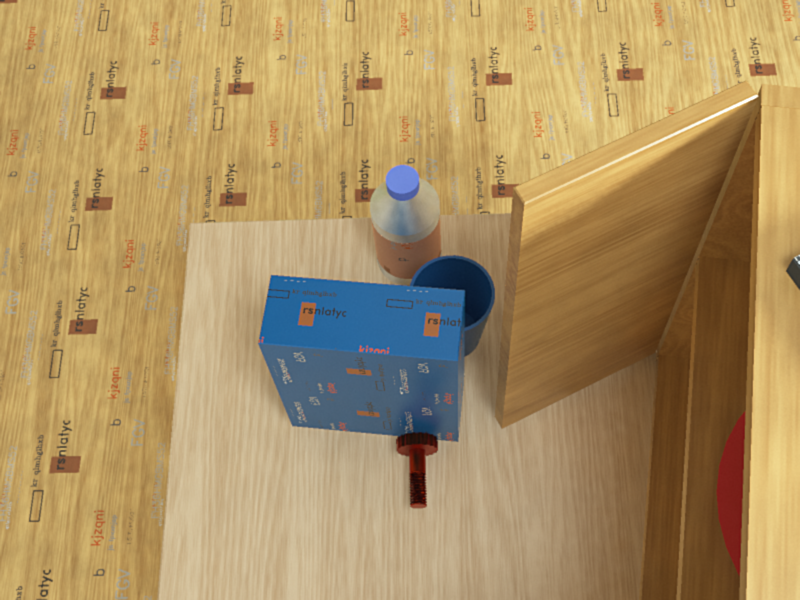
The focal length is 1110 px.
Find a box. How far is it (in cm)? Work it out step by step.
Position in the image: (366, 355)
Endpoints: (260, 349), (463, 366)
Span in the image = √((463 − 260)² + (366 − 349)²) = 204 px
True span ≈ 16.3 cm
Depth = focal length × true span ÷ span in the image = 1110 × 16.3 ÷ 204 = 88.7 cm
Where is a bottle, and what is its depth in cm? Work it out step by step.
Position in the image: (405, 224)
Endpoints: (372, 226), (439, 224)
Span in the image = √((439 − 372)² + (226 − 224)²) = 67 px
True span ≈ 6.3 cm
Depth = focal length × true span ÷ span in the image = 1110 × 6.3 ÷ 67 = 104.4 cm
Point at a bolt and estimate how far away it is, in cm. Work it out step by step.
Position in the image: (417, 462)
Endpoints: (417, 432), (417, 508)
Span in the image = 508 − 432 = 76 px
True span ≈ 6.8 cm
Depth = focal length × true span ÷ span in the image = 1110 × 6.8 ÷ 76 = 99.3 cm
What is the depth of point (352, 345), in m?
0.871
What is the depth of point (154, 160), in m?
2.049
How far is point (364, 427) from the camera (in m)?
1.033
